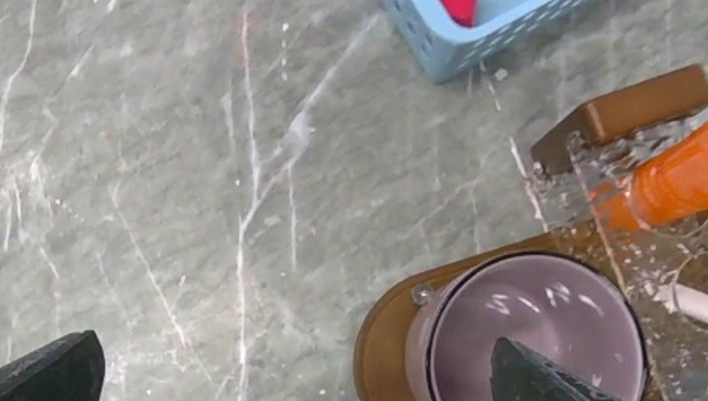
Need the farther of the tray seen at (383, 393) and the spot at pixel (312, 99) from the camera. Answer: That's the spot at pixel (312, 99).
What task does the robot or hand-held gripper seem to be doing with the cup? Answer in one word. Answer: Grasping
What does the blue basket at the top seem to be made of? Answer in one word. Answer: Plastic
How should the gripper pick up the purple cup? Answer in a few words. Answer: Gently grip it by the rim
